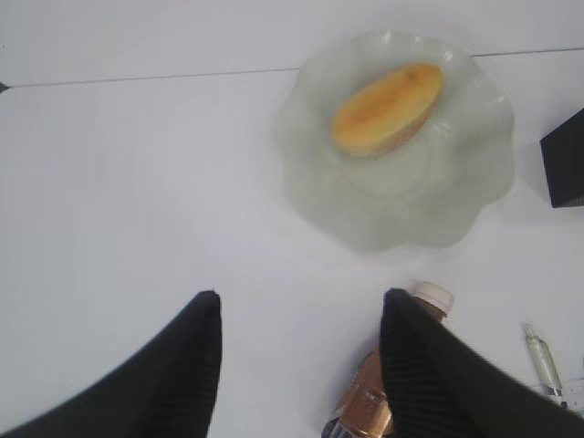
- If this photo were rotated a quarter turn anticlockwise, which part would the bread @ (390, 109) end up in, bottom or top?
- top
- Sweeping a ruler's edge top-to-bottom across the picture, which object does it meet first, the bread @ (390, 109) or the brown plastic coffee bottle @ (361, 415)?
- the bread
